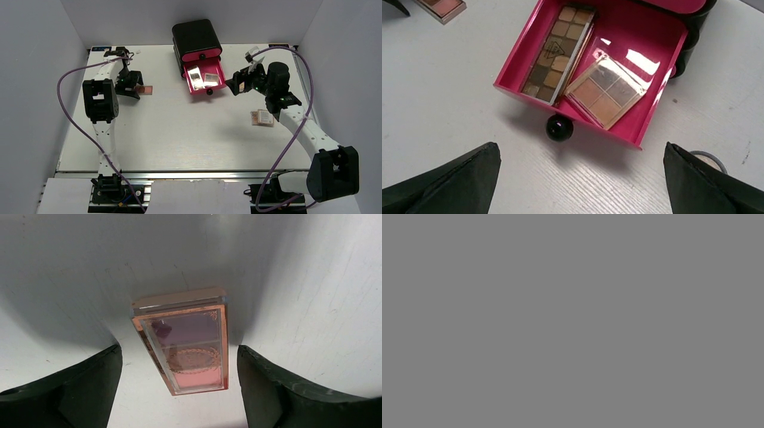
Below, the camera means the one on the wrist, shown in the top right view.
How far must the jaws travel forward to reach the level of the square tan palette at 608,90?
15.9cm
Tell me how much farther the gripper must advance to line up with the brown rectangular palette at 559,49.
20.6cm
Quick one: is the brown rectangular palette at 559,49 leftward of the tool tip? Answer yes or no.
Yes
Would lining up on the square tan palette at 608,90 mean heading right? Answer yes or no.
Yes
